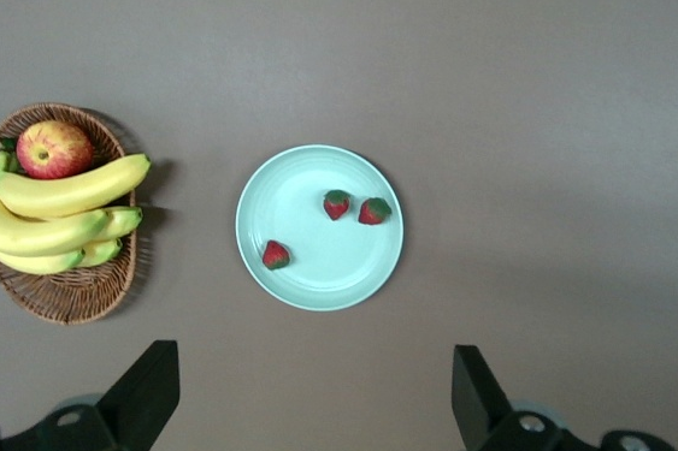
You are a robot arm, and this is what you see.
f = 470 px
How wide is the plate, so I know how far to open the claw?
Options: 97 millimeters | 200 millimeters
200 millimeters
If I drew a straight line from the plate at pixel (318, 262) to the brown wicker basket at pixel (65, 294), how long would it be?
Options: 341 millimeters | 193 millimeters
341 millimeters
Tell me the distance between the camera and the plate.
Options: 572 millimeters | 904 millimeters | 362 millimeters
572 millimeters
